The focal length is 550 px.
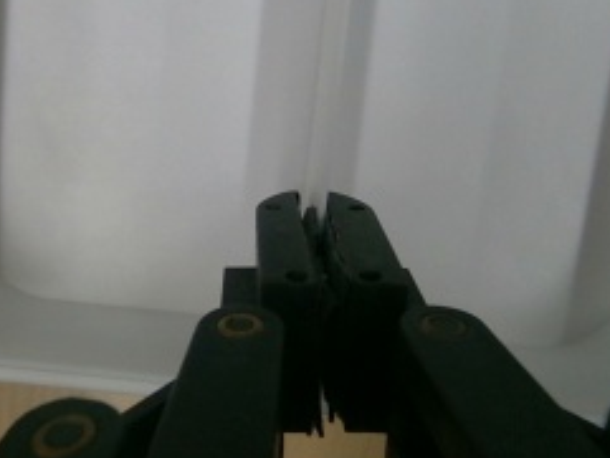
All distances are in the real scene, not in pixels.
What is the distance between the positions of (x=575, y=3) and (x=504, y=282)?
96mm

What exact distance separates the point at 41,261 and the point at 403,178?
12.9 centimetres

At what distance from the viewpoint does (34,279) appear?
0.187 metres

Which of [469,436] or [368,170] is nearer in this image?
[469,436]

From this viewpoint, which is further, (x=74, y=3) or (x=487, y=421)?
(x=74, y=3)

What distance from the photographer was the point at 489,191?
0.635 ft

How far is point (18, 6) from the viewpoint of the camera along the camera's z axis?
0.583 ft

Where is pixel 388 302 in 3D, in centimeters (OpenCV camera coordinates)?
(1.2, 1.0, 8.0)

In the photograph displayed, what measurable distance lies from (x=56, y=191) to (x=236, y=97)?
0.231 ft

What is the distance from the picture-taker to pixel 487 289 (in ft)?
0.653

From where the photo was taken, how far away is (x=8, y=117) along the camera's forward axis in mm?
179

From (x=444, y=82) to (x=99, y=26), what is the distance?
11.8 cm

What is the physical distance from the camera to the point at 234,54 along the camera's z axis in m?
0.181

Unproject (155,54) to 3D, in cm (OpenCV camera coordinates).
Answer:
(-5.1, -5.9, 18.1)

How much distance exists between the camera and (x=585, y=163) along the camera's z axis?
0.637ft

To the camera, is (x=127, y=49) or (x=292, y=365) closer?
(x=292, y=365)

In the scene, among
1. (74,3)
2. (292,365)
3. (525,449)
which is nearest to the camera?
(525,449)

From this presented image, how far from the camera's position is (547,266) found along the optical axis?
0.200m

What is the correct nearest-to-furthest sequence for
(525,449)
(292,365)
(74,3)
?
(525,449) → (292,365) → (74,3)

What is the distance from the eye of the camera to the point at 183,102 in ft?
0.599

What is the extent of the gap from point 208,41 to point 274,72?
2.5 centimetres

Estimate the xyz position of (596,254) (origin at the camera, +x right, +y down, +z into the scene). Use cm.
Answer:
(10.0, 0.8, 19.9)
